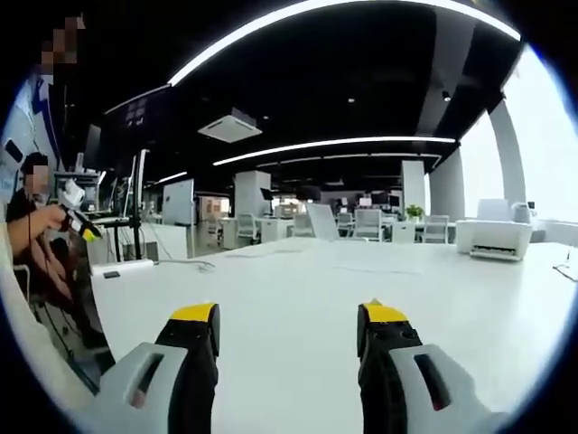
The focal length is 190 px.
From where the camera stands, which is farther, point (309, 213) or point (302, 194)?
point (302, 194)

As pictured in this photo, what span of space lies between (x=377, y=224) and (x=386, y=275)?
2.71 m

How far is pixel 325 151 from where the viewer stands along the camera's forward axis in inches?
185.97

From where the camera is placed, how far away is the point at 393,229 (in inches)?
106.41

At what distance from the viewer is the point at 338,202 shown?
525.6cm

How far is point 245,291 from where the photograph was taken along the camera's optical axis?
0.37 meters

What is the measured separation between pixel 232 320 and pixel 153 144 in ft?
3.16

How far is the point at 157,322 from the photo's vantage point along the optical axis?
20.7 centimetres

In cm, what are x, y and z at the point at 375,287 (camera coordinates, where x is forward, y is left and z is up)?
(38.5, -20.0, -15.5)

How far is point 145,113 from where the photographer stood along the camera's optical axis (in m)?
0.69

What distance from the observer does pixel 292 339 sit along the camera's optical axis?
21.5cm

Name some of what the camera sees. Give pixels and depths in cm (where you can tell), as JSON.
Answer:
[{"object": "seated person", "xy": [36, 235]}, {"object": "table", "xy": [298, 280], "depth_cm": 45.2}, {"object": "white printer", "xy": [494, 238]}]

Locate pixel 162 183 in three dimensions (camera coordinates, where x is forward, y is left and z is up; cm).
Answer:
(475.1, 379.7, 109.9)

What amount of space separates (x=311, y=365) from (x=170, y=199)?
304.6 cm

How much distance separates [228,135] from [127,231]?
2.72 metres

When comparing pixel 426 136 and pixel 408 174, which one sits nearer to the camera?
pixel 426 136

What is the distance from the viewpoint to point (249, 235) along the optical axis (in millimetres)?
4044

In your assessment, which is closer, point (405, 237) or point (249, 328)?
point (249, 328)
